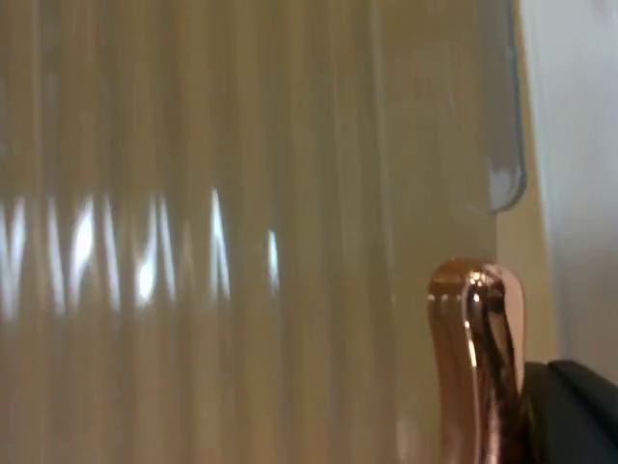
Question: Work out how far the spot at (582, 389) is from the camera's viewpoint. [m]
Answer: 0.104

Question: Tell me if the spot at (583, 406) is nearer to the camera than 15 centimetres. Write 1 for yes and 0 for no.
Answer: 1

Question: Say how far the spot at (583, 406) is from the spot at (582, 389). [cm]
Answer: 0.6

